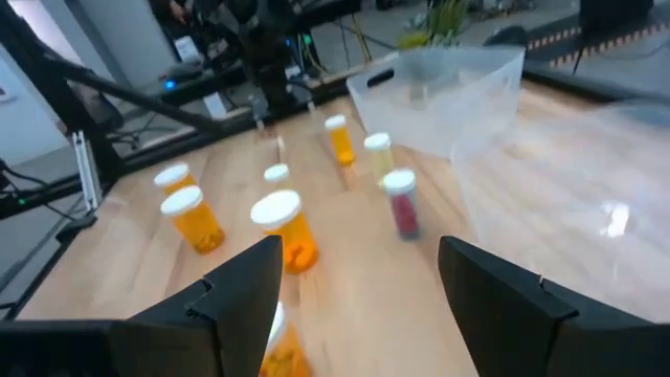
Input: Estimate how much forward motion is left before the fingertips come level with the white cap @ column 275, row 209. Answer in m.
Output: 0.165 m.
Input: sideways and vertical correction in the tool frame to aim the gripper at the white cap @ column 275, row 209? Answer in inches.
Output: It's 2.4 in left and 2.4 in down in the gripper's frame.
